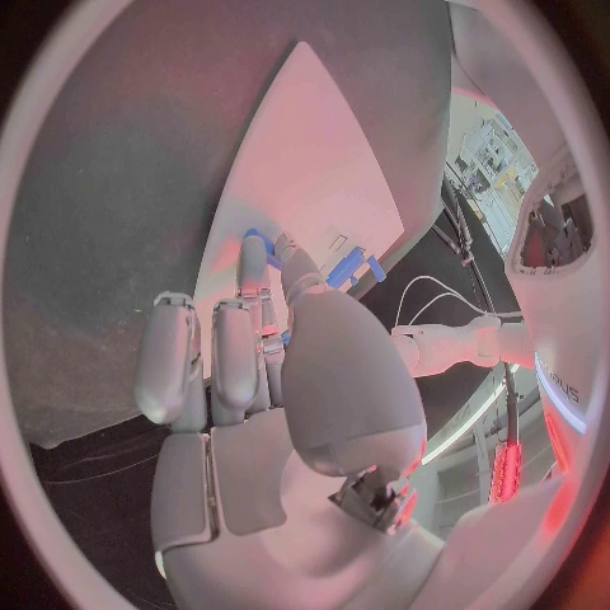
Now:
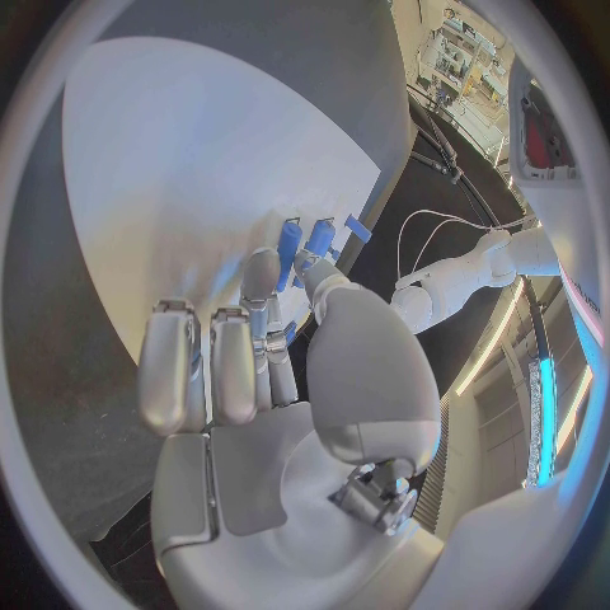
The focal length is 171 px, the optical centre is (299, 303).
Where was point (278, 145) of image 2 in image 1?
[356, 186]
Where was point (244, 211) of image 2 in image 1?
[323, 215]
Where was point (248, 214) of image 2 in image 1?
[324, 218]
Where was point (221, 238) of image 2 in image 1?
[305, 223]
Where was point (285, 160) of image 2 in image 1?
[355, 196]
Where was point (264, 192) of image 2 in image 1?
[337, 210]
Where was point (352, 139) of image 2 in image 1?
[394, 199]
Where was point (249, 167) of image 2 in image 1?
[339, 190]
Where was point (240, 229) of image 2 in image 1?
[316, 224]
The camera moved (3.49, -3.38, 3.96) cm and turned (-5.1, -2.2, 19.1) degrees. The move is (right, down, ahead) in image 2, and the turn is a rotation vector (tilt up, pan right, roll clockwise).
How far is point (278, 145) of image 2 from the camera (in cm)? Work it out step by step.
In image 1: (356, 186)
Lens distortion: too large to triangulate
Estimated depth ≈ 8.1 cm
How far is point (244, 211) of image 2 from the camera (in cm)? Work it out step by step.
In image 1: (323, 215)
Lens distortion: too large to triangulate
Estimated depth ≈ 9.2 cm
